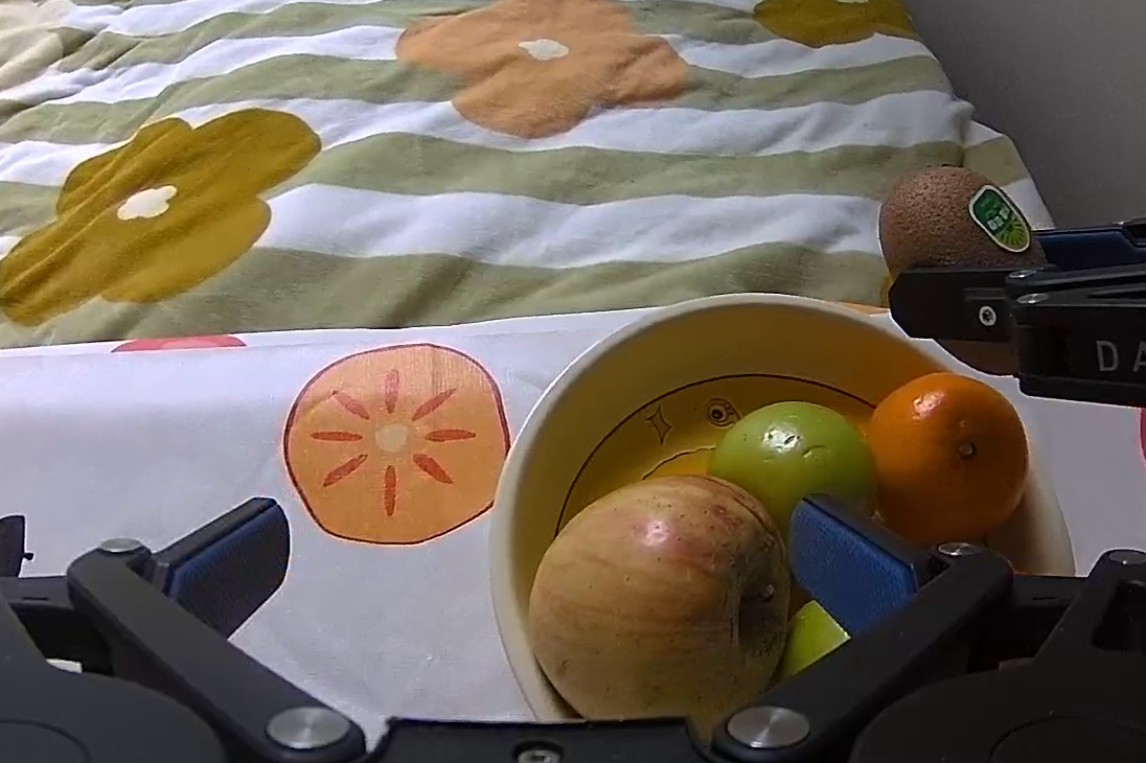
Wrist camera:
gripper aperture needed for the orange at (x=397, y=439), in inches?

Edge to edge, the orange at (x=397, y=439) spans 3.2 in.

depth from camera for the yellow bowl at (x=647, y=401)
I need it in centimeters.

In camera coordinates, the yellow bowl at (x=647, y=401) has a depth of 27.9 cm.

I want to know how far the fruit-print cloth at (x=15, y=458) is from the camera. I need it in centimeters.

Along the camera's viewing axis, the fruit-print cloth at (x=15, y=458) is 25.6 cm out.

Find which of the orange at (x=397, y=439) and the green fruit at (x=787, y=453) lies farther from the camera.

Checking the orange at (x=397, y=439) against the green fruit at (x=787, y=453), the farther from the camera turns out to be the orange.

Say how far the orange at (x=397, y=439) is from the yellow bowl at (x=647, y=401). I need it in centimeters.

The 3D distance between the orange at (x=397, y=439) and the yellow bowl at (x=647, y=401) comes to 9.1 cm.

